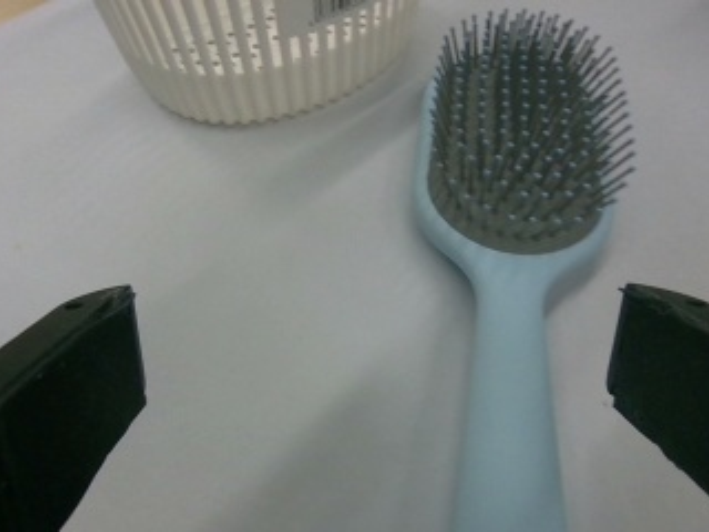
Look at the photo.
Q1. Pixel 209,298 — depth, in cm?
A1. Approx. 17.9 centimeters

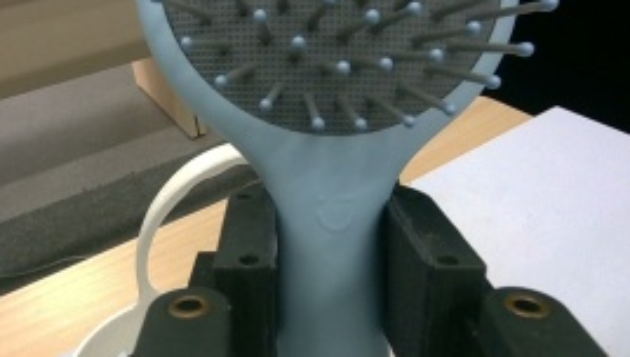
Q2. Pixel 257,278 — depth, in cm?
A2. Approx. 7.5 centimeters

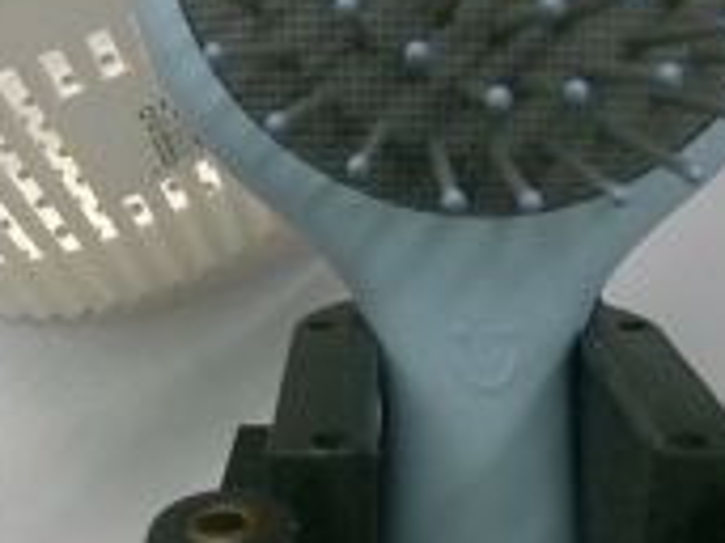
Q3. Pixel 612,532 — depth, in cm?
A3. Approx. 8.2 centimeters

